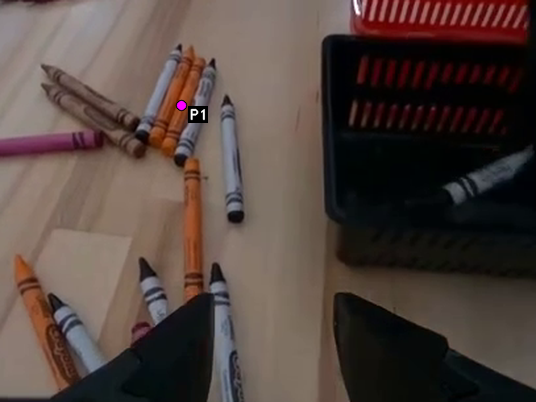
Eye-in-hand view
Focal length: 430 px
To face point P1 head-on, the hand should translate 4.7 cm to the left and 4.4 cm up.
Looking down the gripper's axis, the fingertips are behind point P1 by 16.7 cm.
